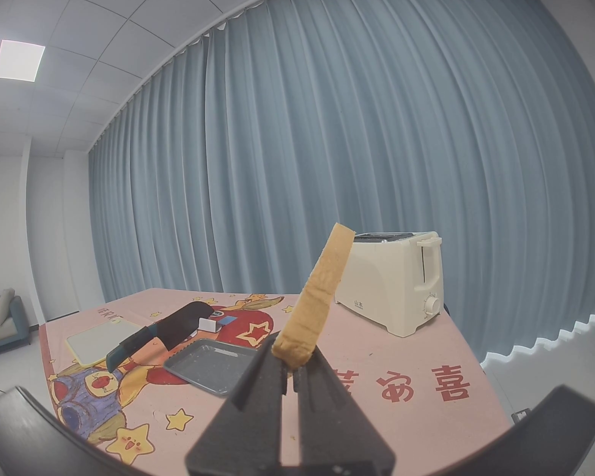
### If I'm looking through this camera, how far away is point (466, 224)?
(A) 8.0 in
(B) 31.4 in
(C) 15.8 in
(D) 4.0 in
B

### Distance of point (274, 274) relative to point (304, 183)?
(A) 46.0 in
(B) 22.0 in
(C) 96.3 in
B

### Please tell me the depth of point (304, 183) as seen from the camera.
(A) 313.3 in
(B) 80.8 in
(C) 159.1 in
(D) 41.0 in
D

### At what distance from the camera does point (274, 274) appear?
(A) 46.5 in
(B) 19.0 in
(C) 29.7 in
A

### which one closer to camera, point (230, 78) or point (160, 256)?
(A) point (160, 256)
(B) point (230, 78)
B

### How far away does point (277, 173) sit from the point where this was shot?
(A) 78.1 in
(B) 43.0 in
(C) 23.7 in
B

